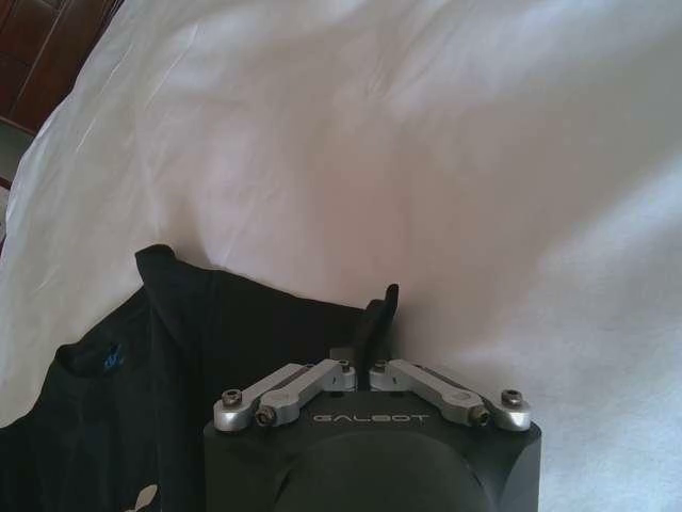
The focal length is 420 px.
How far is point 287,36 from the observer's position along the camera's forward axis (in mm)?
367

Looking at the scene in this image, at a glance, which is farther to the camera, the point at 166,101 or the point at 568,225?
the point at 166,101

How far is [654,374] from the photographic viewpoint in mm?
122

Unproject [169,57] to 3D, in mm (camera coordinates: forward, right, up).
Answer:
(542, -218, 265)

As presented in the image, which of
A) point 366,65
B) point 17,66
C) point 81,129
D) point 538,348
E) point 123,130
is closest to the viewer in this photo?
point 538,348

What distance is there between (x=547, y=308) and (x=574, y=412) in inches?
1.35

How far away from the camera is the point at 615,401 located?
126mm

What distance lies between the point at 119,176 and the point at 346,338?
0.47 m

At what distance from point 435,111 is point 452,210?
0.216 ft

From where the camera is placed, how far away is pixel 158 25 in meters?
0.69

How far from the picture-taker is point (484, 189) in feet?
0.62

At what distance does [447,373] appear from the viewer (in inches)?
6.10

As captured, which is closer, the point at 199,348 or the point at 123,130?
the point at 199,348

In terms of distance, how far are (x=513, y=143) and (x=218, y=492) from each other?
17.7cm

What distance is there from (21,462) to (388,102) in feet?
1.61

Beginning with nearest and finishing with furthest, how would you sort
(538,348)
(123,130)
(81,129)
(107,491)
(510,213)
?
1. (538,348)
2. (510,213)
3. (107,491)
4. (123,130)
5. (81,129)

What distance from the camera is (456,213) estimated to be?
7.67 inches

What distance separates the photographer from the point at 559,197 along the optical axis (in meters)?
0.16

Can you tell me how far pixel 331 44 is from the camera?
31.7 centimetres

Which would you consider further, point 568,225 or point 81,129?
point 81,129

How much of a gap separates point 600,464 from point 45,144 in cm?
134.3

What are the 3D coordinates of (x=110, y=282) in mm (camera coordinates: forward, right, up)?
(464, -253, -25)

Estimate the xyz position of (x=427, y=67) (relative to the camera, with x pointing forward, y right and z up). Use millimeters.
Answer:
(242, 53, 112)
